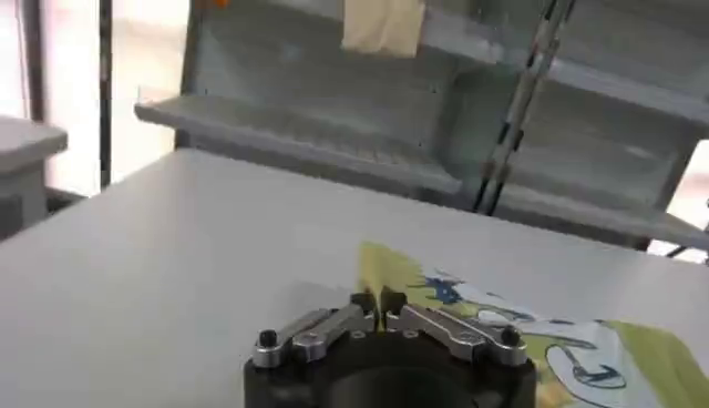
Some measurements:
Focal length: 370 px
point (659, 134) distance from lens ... 1.39 metres
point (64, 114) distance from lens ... 1.53 metres
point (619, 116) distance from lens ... 1.37 metres
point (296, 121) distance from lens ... 1.25 metres
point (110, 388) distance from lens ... 0.17 metres
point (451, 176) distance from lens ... 1.12 metres
